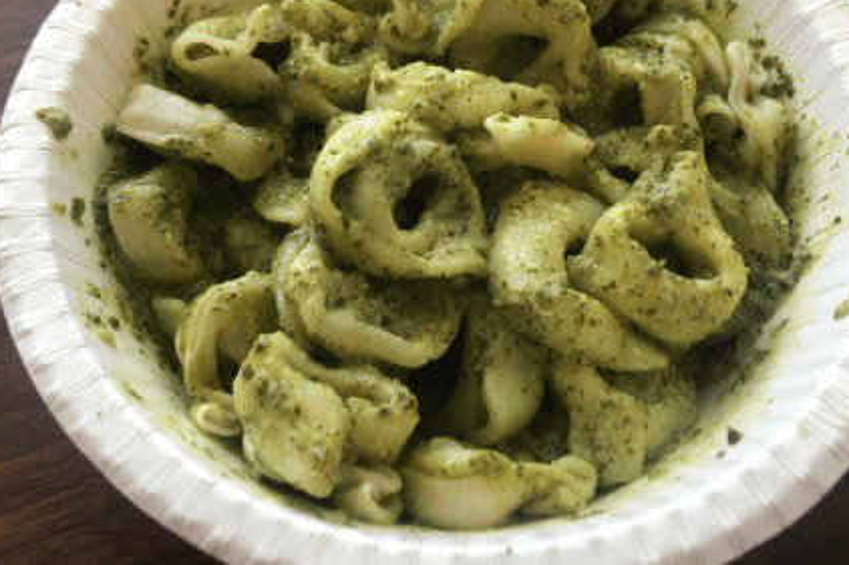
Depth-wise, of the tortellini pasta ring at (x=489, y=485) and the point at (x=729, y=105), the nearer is the tortellini pasta ring at (x=489, y=485).
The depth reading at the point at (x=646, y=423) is 9in.
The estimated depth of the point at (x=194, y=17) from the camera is 11in.
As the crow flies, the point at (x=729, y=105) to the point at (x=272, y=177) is 3in.
